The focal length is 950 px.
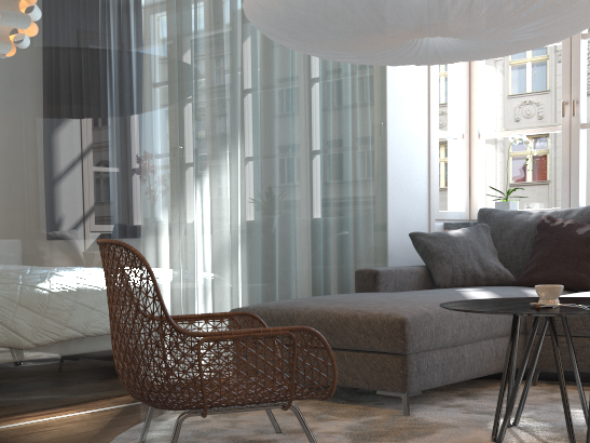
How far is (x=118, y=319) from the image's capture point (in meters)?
2.89

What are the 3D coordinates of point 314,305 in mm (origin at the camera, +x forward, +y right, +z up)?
(4131, 84, -363)

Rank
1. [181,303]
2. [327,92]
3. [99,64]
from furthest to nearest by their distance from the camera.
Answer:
1. [327,92]
2. [181,303]
3. [99,64]

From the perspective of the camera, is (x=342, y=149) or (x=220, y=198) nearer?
(x=220, y=198)

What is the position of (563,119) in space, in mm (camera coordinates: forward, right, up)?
(5968, 1638, 614)

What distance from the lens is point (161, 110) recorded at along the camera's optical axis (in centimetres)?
431

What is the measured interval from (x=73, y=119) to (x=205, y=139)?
755mm

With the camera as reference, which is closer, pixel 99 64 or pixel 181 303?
pixel 99 64

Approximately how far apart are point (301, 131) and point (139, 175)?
3.76 ft

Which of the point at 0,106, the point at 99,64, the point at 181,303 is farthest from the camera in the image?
the point at 181,303

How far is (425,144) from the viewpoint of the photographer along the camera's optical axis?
5979mm

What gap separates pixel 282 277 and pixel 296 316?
86 cm

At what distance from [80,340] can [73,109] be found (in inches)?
37.3

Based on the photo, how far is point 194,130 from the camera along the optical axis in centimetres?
447

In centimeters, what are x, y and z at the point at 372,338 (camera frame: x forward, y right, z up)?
(379, 31, -47)

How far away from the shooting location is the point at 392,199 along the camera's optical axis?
5.69 meters

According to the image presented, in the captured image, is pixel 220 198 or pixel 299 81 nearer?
pixel 220 198

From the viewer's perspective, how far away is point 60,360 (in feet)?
12.6

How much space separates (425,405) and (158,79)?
184 cm

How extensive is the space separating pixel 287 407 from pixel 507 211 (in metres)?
3.05

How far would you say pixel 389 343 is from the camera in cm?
374

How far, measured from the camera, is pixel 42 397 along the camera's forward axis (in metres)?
3.76

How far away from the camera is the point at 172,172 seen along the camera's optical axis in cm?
435
